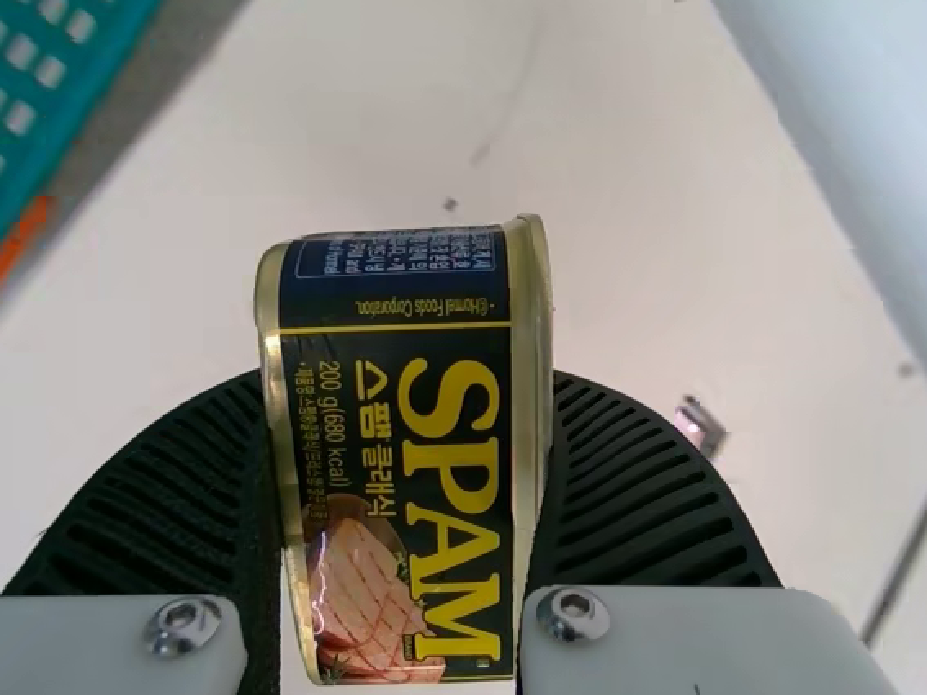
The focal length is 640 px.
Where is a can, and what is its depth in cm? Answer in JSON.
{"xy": [407, 337], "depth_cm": 10.5}
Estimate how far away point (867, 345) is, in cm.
55.2
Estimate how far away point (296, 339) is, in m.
0.10
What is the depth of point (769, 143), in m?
0.45
